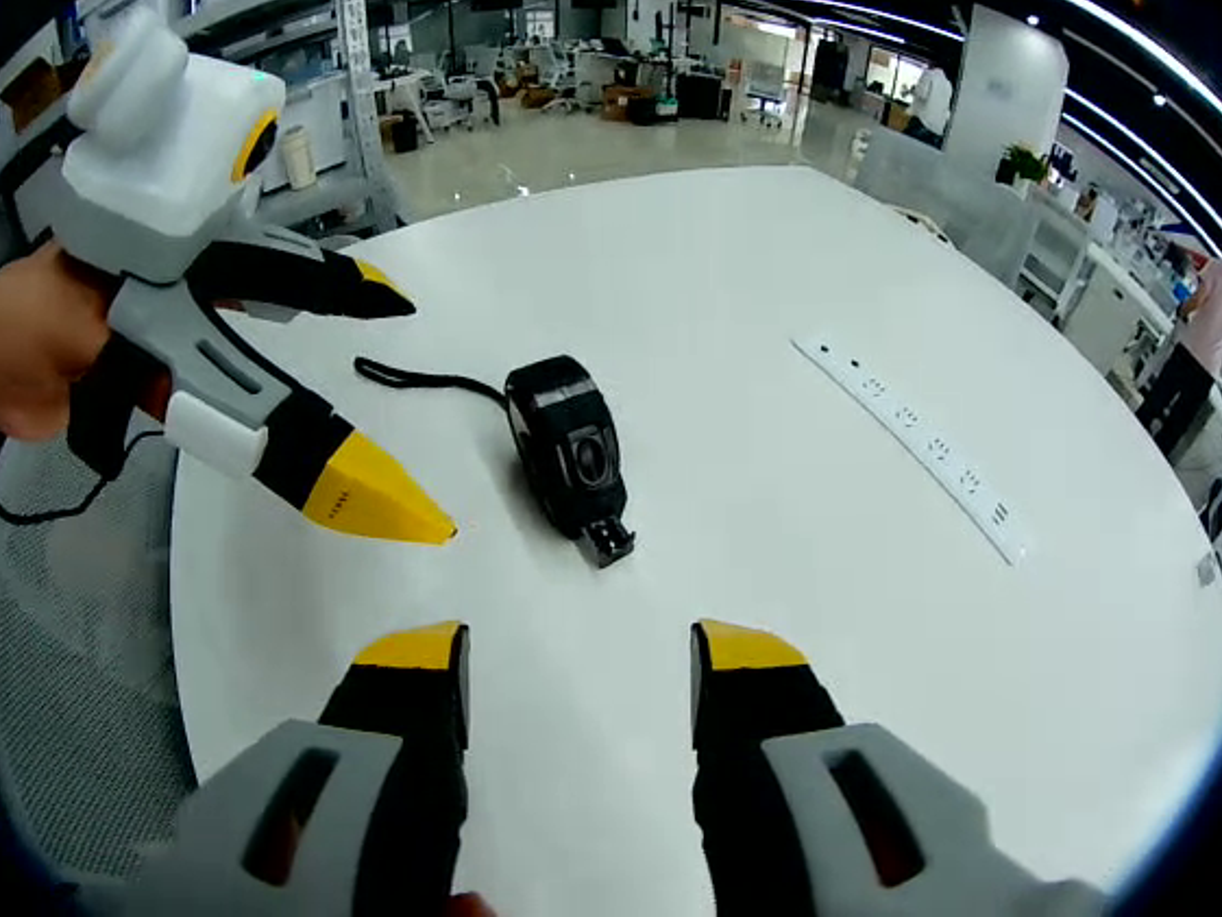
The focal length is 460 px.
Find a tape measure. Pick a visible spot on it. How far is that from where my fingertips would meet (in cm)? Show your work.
Where the fingertips would meet: pixel (600, 620), depth ≈ 12.5 cm
Tape measure: pixel (573, 456), depth ≈ 23.6 cm
Ahead = object depth - fingertip depth = 23.6 - 12.5 = 11.1 cm
Right of the fingertips ≈ -1.0 cm
Down from the fingertips ≈ -3.8 cm
Total distance = √(ahead² + right² + down²) = √(11.1² + (-1.0)² + (-3.8)²) = 11.8 cm
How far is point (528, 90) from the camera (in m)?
4.15
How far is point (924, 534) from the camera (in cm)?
26.4
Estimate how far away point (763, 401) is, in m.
0.35
